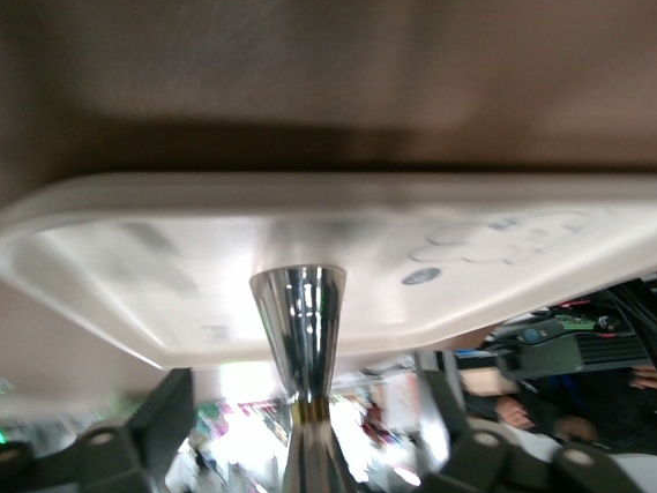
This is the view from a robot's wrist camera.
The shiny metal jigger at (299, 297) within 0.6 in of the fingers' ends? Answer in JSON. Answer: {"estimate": false}
